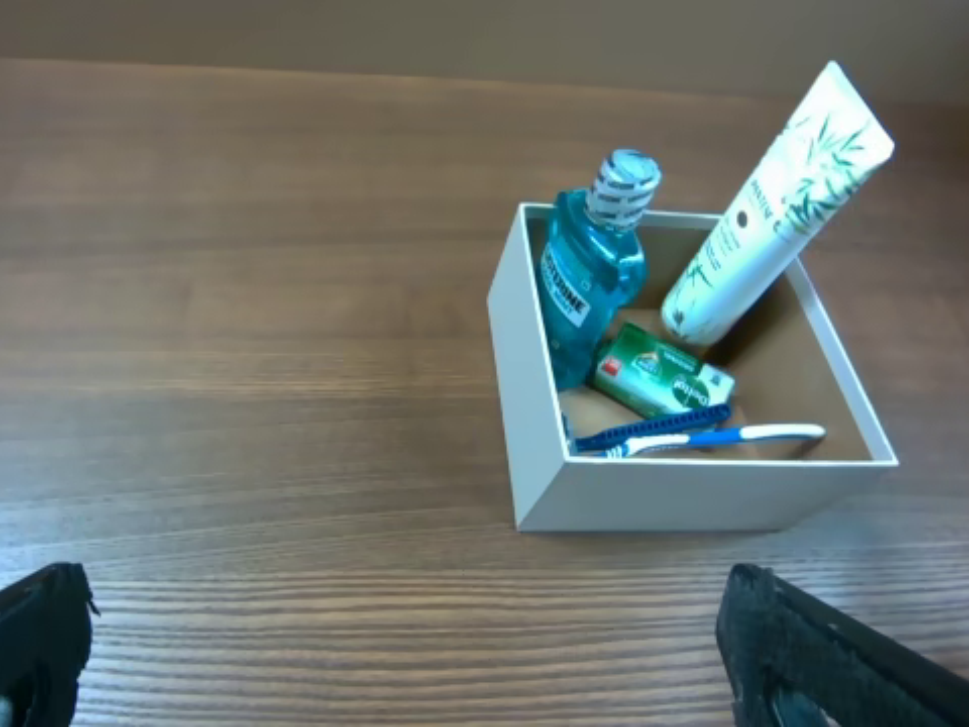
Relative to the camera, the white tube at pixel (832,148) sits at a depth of 34.2 cm.
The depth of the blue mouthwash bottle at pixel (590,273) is 37.3 cm.
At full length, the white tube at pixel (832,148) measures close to 18.0 cm.
